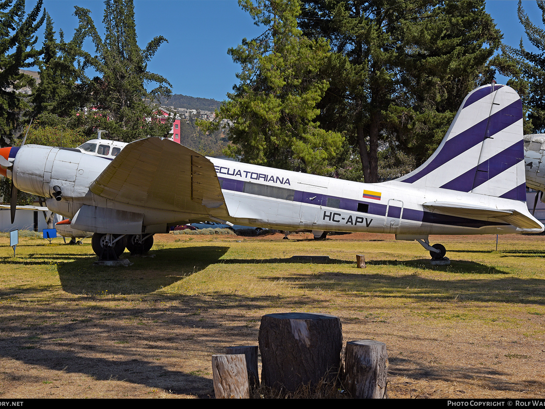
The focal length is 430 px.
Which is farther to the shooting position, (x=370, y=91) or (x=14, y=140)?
(x=14, y=140)

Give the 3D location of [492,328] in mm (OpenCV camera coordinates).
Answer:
(3805, 2141, 7482)

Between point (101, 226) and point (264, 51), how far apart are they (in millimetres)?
25606

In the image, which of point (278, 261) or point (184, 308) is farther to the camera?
point (278, 261)

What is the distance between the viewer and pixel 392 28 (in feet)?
121

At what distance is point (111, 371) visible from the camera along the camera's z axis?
5054mm

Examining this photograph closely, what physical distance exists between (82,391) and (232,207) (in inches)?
430

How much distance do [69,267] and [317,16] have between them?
32107 millimetres

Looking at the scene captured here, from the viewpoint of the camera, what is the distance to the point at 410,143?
3492cm

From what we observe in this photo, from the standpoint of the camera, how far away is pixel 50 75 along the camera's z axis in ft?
196

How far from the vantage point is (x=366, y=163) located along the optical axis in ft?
126

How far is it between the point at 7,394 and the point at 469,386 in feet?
15.8

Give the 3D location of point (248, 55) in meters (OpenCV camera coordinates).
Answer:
(-1.95, -11.93, 34.35)

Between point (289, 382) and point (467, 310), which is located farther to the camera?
point (467, 310)

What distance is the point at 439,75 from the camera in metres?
34.2

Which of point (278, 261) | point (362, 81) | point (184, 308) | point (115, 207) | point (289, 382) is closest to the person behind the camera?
point (289, 382)

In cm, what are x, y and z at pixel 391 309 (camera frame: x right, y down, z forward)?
(246, 218, 894)

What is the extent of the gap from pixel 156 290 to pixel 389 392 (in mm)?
7504

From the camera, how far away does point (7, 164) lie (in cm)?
1433

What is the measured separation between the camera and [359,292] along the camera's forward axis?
10794 mm

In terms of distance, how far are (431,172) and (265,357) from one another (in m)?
12.8

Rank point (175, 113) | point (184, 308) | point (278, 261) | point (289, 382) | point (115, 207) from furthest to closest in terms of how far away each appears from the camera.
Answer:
point (175, 113) > point (278, 261) > point (115, 207) > point (184, 308) > point (289, 382)

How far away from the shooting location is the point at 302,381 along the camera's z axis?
434 centimetres
